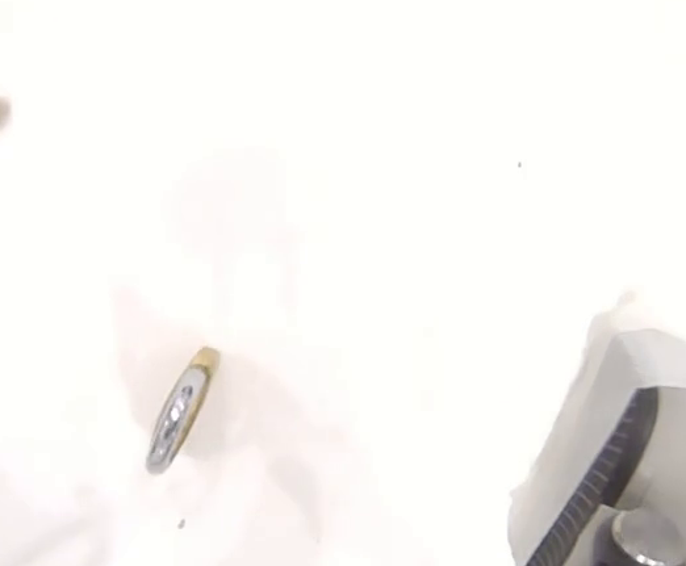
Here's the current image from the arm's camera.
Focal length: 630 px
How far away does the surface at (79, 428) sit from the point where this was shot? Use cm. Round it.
24 centimetres

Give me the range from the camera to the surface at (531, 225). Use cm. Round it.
27 centimetres

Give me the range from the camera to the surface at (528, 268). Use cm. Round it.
27 centimetres

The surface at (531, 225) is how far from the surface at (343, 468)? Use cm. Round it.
12 centimetres

